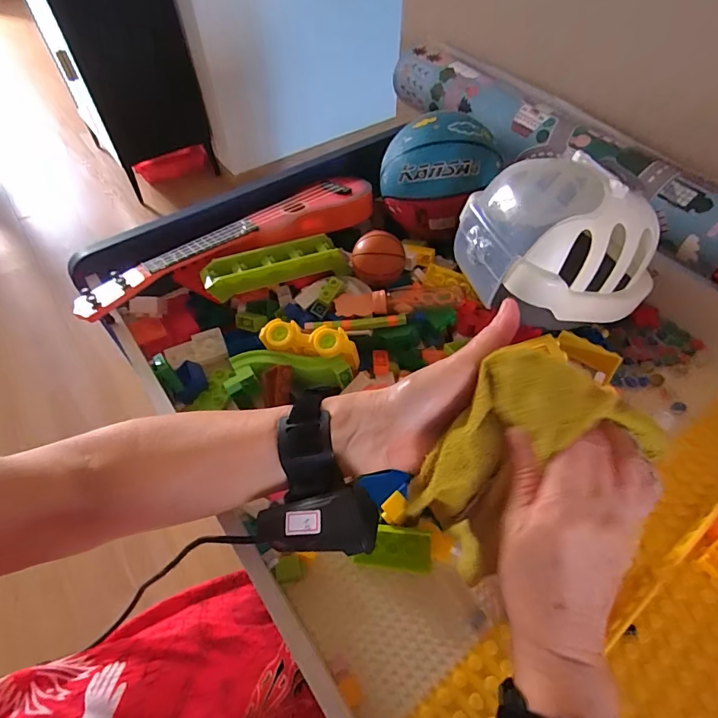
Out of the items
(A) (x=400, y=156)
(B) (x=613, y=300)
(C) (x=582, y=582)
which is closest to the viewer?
(C) (x=582, y=582)

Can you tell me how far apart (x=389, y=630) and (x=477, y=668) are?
0.07 metres

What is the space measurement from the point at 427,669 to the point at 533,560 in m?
0.16

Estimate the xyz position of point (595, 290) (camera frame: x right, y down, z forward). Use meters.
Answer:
(0.220, -0.064, 0.406)

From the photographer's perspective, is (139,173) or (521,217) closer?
(521,217)

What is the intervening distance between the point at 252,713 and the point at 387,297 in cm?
43.3

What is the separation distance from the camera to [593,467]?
0.23 m

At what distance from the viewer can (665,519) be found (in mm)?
384

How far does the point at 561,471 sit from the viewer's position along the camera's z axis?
229 millimetres

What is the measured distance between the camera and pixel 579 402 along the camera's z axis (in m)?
0.23

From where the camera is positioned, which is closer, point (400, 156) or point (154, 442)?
point (154, 442)

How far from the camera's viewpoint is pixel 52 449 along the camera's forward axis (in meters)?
0.29

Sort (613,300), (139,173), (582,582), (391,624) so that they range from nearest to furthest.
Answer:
1. (582,582)
2. (391,624)
3. (613,300)
4. (139,173)

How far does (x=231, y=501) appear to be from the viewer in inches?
11.60

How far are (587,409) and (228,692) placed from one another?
1.369 feet

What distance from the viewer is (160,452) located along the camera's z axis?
11.44 inches

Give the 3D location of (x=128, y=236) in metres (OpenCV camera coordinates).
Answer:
(-0.263, -0.140, 0.498)

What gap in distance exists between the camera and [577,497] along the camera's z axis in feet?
0.73

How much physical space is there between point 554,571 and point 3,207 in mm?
2581

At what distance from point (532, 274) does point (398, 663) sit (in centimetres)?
32.9

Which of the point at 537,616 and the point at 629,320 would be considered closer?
the point at 537,616

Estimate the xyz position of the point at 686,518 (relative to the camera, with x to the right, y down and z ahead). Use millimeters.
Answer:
(288, 140, 384)

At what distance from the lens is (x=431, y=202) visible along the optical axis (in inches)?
19.74
